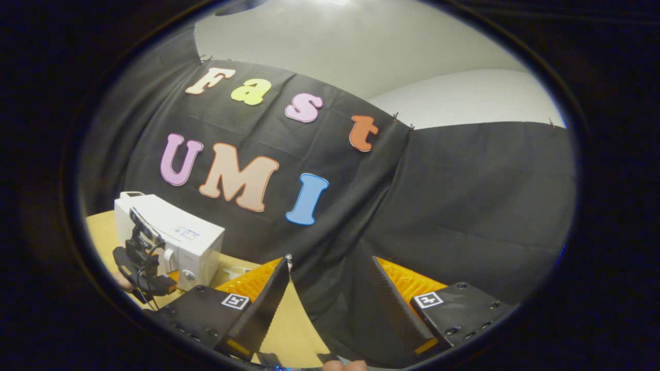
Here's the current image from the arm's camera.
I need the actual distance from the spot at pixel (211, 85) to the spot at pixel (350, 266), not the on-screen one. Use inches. Approx. 64.3 inches.
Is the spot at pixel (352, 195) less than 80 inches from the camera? Yes.
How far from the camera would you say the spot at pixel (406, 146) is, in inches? Approx. 43.1 inches.
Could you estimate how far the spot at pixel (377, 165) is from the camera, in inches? Approx. 41.2 inches.
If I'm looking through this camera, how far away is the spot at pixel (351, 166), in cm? Approx. 101.3 centimeters.
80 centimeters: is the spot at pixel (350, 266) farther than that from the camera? Yes.
